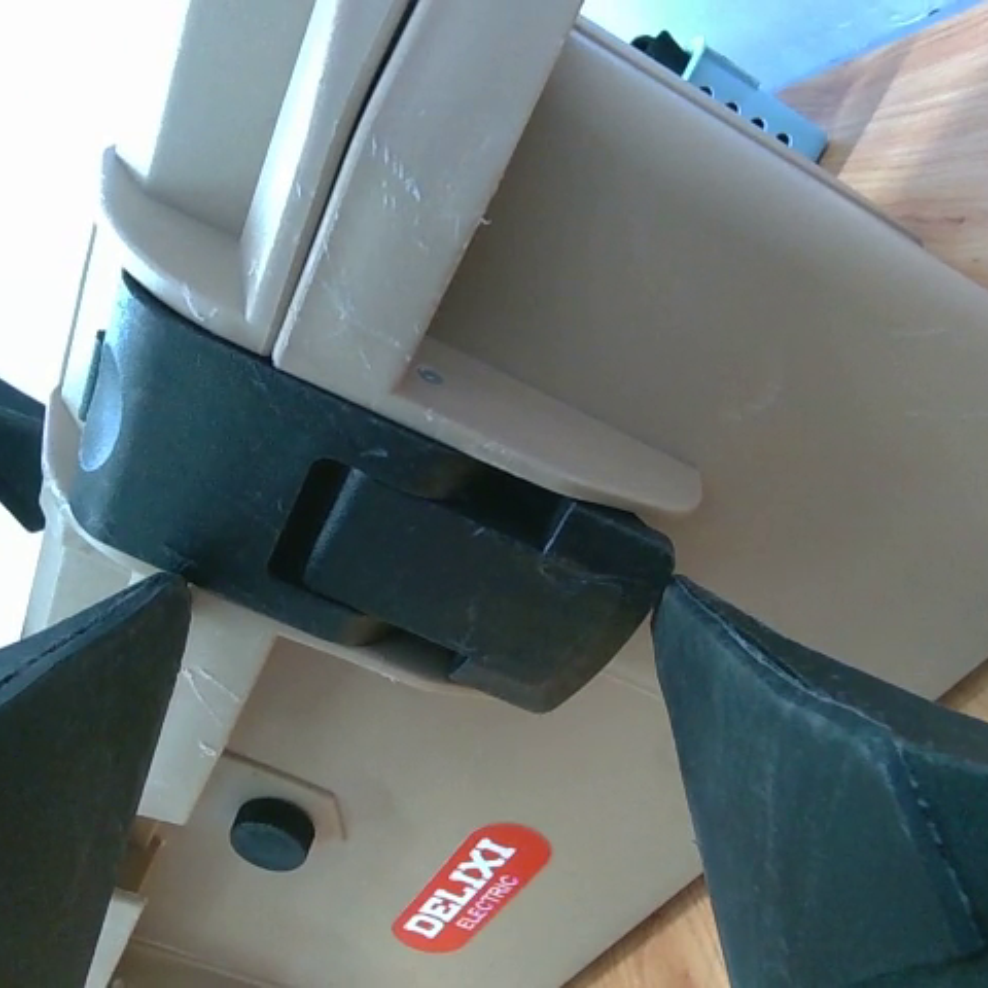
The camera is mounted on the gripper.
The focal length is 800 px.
Q1. distance from fingertips to the red label, in inches?
A1. The distance from the fingertips to the red label is 4.7 in.

